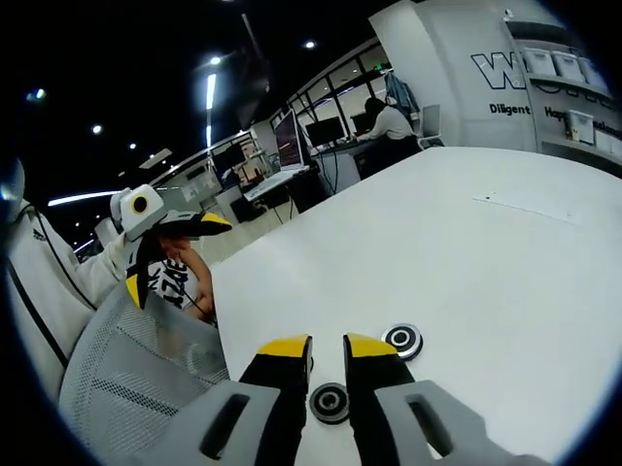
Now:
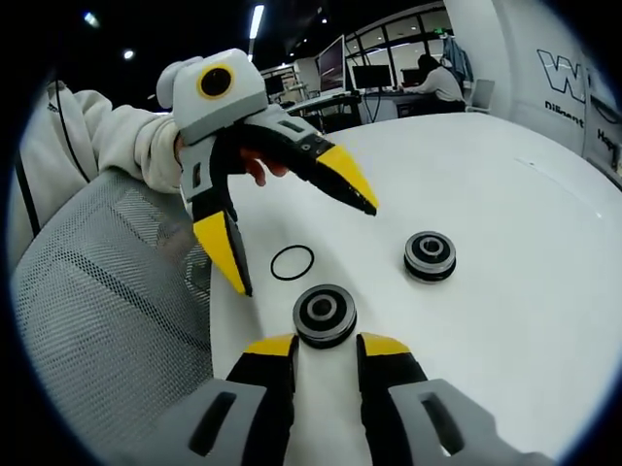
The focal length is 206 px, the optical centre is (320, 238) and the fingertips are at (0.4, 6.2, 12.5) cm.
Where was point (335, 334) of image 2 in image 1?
[339, 417]
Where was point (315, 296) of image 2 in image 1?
[322, 393]
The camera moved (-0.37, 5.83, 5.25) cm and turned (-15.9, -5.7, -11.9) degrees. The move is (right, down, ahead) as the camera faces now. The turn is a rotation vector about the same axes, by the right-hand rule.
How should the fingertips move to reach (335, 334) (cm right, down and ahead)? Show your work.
Match in image 1: (339, 417)
Lens distortion: too large to triangulate
Depth by eye ≈ 11.2 cm
Right of the camera ≈ 0.9 cm
Down from the camera ≈ 5.7 cm
Offset = (right, down, depth) - fingertips = (0.9, 5.7, 11.2) - (0.4, 6.2, 12.5) = (0.5, -0.5, -1.3) cm
Between the fingers? yes
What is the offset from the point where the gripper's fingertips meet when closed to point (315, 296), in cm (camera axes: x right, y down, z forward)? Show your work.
Match in image 1: (322, 393)
Lens distortion: too large to triangulate
Depth by eye ≈ 13.4 cm
Right of the camera = (x - centre x) * depth / focal length = (315 - 320) * 13.4 / 206 = -0.3 cm
Down from the camera = (y - centre y) * depth / focal length = (296 - 238) * 13.4 / 206 = 3.8 cm
Offset = (right, down, depth) - fingertips = (-0.3, 3.8, 13.4) - (0.4, 6.2, 12.5) = (-0.7, -2.4, 0.9) cm
Between the fingers? no
